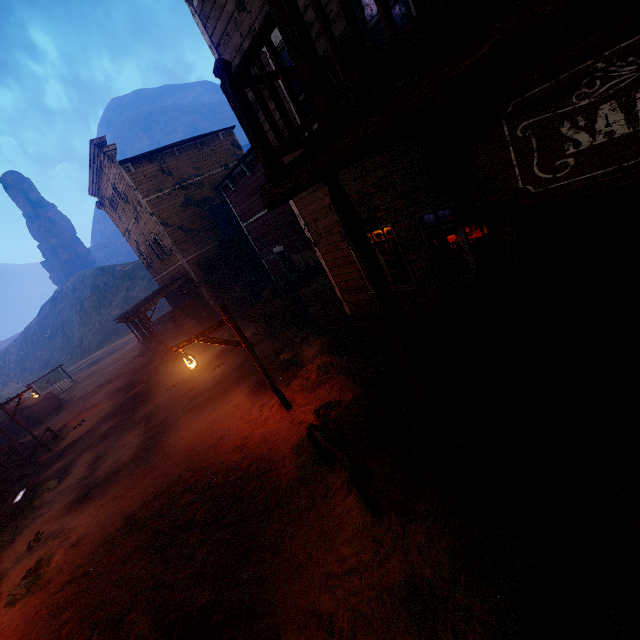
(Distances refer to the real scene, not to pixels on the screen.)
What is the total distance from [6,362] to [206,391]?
85434 mm

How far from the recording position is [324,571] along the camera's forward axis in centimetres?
461

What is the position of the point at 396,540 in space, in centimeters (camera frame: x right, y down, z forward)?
(108, 310, 450)

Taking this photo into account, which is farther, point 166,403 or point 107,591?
point 166,403

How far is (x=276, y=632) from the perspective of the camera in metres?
4.23

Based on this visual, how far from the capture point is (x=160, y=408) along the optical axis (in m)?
14.0

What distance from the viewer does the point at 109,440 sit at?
44.5ft

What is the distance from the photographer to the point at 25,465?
50.5ft

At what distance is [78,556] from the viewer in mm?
7715

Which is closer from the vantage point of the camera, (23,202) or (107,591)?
(107,591)

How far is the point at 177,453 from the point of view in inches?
384

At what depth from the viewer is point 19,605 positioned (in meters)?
7.18

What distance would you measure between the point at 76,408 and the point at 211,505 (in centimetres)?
2118

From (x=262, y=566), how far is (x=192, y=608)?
1.28 meters

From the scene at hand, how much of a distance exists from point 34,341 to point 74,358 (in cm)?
2050

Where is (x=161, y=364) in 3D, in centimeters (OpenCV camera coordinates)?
(-1028, 289, 2075)

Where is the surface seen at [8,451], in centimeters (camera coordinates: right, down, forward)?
(-1670, 705, 1716)

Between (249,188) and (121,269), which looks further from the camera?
(121,269)

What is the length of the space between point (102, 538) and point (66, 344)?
236 ft

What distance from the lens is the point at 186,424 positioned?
11273 mm

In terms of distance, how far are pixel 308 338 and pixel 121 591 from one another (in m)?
8.51

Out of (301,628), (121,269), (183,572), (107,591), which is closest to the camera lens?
(301,628)

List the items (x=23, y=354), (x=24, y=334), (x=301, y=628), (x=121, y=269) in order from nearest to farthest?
(x=301, y=628) < (x=121, y=269) < (x=23, y=354) < (x=24, y=334)
